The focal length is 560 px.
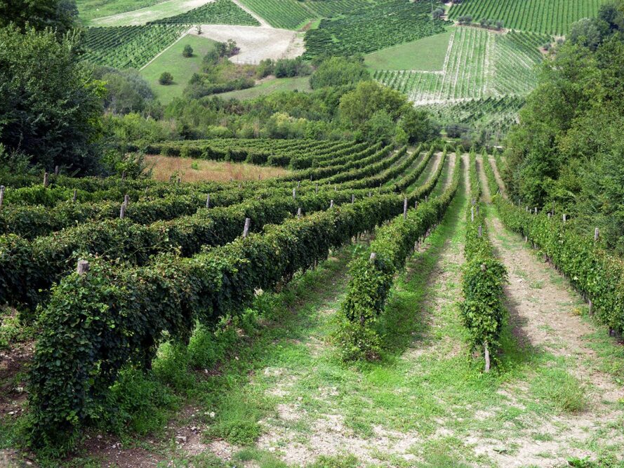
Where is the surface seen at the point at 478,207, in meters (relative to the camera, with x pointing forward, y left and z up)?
(53.67, -15.88, 2.55)

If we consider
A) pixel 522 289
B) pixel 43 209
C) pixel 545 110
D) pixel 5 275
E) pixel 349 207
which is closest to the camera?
pixel 5 275

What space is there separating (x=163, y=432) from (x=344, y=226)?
1652 centimetres

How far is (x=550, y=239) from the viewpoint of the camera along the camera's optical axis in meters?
25.9

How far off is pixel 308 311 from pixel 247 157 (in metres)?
53.1

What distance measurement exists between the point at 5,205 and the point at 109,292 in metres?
8.57

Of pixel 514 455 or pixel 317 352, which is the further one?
pixel 317 352

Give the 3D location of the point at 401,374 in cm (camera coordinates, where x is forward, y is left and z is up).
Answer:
(1282, -203, -320)

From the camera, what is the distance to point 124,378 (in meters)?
9.98

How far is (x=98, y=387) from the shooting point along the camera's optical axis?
8920 millimetres

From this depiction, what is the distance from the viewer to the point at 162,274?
431 inches

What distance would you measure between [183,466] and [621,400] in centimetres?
899

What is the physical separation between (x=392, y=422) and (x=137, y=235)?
8.54 metres

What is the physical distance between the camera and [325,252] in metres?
21.9

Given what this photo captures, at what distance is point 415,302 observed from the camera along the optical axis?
1883cm

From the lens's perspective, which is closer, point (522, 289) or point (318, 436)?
point (318, 436)

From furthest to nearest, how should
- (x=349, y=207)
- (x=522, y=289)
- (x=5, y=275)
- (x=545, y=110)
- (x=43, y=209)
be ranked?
(x=545, y=110) → (x=349, y=207) → (x=522, y=289) → (x=43, y=209) → (x=5, y=275)

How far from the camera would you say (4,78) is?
29.3 m

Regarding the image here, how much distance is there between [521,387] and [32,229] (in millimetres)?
12999

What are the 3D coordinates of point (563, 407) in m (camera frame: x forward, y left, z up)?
(11.36, -5.07, -3.50)

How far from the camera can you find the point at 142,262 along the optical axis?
604 inches

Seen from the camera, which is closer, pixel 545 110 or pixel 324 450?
pixel 324 450

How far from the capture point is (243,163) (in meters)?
66.9
